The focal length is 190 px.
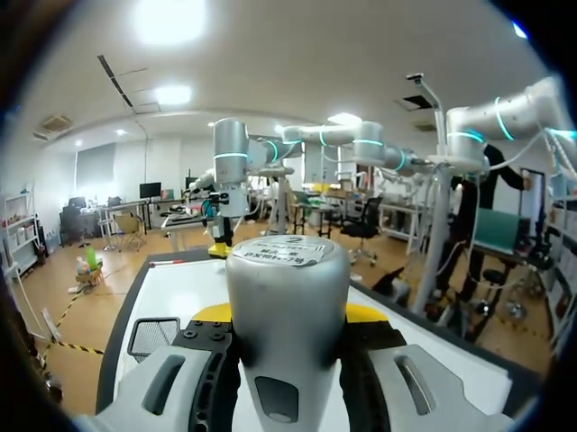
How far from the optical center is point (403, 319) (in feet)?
1.12

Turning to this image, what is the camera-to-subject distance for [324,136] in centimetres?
77.6

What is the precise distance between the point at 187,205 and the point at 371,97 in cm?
327.3

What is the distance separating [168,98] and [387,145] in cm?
334.4

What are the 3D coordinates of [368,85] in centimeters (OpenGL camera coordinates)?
(114.0, 210.0, -217.8)

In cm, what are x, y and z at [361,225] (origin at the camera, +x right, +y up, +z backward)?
(90.8, -3.5, -241.5)

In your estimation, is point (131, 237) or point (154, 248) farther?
point (131, 237)

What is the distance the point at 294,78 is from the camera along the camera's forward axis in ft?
7.39

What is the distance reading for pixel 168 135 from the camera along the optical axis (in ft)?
12.67

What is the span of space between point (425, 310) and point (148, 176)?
18.777 ft

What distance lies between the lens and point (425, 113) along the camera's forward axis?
260.6cm

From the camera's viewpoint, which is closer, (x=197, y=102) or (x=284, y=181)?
(x=284, y=181)

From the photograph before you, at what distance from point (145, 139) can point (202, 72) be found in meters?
3.15

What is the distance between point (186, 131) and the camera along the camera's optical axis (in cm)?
401.4

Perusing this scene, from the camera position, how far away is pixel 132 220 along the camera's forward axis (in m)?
2.42

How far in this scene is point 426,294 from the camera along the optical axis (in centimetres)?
87.8

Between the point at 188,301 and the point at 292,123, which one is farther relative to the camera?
the point at 292,123

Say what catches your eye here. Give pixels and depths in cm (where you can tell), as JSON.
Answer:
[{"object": "mesh holder", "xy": [154, 337]}, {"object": "probe", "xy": [287, 315], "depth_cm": 6.4}]
